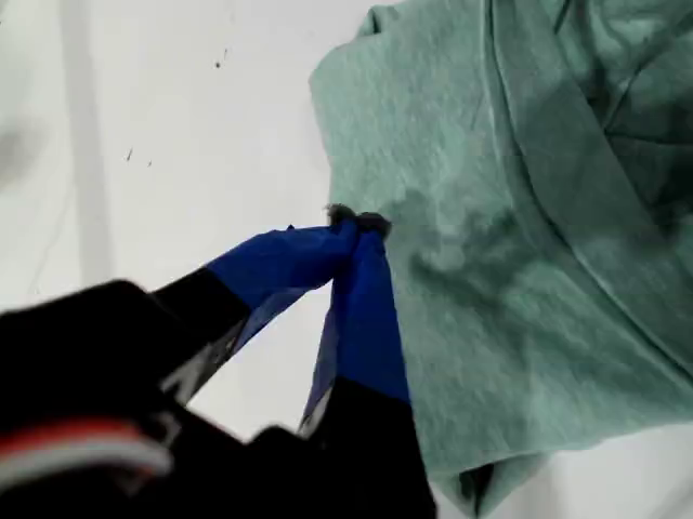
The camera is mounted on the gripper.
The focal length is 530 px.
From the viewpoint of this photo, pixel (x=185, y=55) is 29.1 cm away.
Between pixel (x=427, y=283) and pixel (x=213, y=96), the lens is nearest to pixel (x=427, y=283).
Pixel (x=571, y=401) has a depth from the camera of 17.4 cm.
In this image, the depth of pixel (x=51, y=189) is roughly 35.7 cm.
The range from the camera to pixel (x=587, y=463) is 18.1 cm.
